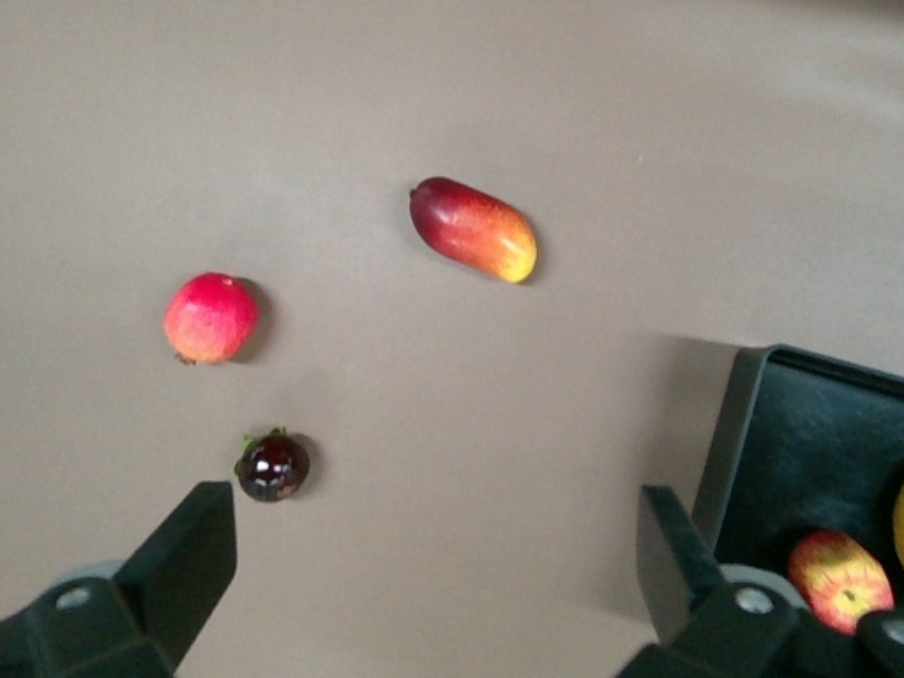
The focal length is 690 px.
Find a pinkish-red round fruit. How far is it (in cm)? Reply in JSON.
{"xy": [212, 320], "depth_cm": 58.2}
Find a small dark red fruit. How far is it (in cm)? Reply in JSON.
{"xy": [274, 463], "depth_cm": 59.2}
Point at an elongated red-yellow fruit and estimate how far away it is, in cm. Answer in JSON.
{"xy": [474, 230], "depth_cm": 56.9}
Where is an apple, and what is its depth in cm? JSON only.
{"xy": [839, 578], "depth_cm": 51.6}
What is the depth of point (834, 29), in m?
0.596
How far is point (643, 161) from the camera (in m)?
0.610
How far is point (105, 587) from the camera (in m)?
0.107
